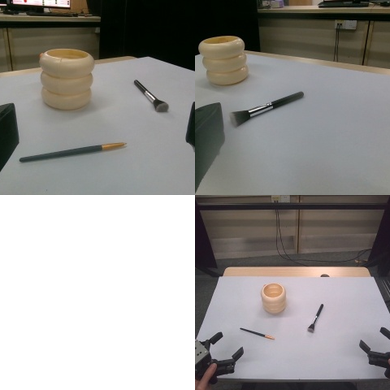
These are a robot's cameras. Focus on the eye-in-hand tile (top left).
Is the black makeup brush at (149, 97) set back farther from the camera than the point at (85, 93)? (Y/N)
Y.
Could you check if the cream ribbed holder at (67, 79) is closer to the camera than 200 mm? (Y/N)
N.
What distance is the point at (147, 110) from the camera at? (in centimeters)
~36.8 cm.
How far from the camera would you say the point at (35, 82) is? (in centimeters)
~43.8 cm.
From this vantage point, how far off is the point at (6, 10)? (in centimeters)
~155.1 cm.
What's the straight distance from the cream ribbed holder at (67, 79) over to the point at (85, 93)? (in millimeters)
~52 mm.
